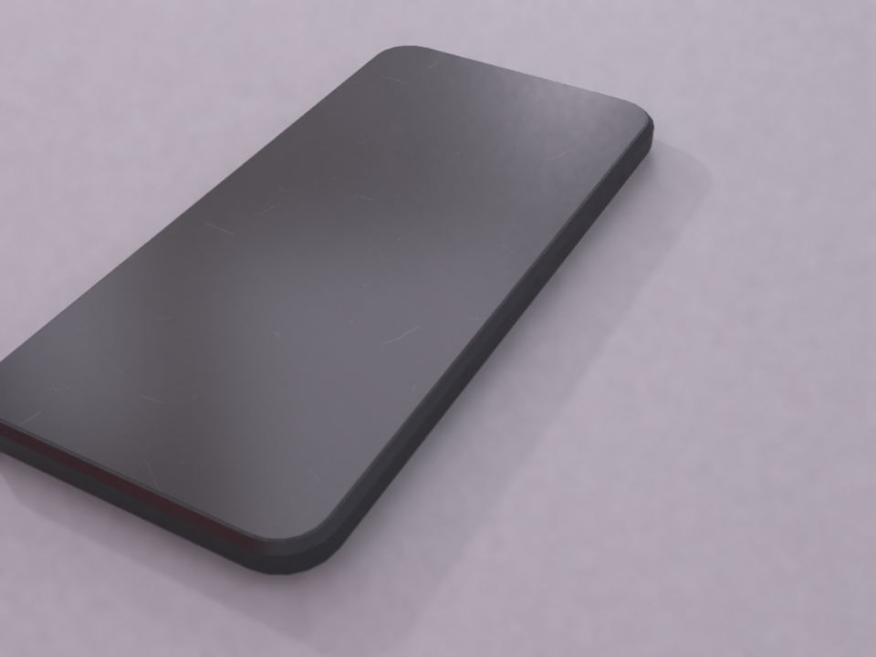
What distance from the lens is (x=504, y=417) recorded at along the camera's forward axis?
0.229 metres

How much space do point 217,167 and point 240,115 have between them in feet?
0.079

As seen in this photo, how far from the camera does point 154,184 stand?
0.288m

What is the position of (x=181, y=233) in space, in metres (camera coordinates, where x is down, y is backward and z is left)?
(-0.020, -0.259, 0.054)

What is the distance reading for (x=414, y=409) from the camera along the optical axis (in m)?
0.219

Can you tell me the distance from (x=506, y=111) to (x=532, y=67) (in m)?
0.039

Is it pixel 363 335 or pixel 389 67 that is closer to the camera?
pixel 363 335

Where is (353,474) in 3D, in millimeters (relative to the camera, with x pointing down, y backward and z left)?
(25, -207, 14)

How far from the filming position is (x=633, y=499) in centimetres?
21.4

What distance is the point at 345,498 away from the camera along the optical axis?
0.667 feet

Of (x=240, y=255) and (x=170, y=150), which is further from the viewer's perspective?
(x=170, y=150)

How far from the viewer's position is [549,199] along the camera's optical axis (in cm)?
26.9

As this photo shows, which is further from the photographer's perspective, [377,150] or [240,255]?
[377,150]

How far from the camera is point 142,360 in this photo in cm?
22.9

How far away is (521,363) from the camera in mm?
240

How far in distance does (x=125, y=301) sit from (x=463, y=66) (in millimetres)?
117

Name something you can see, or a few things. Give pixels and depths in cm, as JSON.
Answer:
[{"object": "phone", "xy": [319, 306], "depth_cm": 24.1}]

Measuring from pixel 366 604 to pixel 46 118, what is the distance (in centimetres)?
17.3
